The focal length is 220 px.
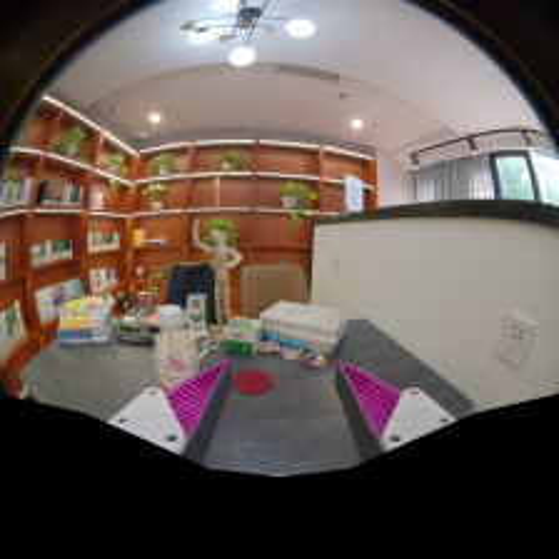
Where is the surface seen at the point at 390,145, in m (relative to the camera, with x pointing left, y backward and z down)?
(-1.470, -2.223, -1.768)

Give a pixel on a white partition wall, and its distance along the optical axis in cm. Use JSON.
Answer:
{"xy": [450, 295], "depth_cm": 40.3}

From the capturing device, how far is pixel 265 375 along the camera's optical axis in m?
0.47

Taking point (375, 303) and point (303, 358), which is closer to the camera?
point (303, 358)

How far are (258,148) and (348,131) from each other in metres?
1.11

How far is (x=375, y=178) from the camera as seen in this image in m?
2.42

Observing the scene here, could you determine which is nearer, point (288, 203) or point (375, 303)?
point (375, 303)

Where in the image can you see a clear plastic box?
(303,325)

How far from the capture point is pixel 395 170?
2411mm

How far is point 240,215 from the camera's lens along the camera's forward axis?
250.1 centimetres

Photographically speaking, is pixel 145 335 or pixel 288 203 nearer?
pixel 145 335

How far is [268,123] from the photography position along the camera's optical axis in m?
2.04

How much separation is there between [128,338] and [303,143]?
2644 millimetres

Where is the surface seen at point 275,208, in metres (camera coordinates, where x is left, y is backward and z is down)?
(0.051, -2.416, -0.805)

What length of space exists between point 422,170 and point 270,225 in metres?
2.20

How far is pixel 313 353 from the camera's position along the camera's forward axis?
571 mm

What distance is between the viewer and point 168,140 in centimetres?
204.8

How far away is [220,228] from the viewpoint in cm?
234.5

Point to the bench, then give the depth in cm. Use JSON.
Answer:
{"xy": [275, 413], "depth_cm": 34.9}

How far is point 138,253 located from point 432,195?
3.84m

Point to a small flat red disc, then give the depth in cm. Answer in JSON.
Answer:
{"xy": [253, 383], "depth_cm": 43.9}
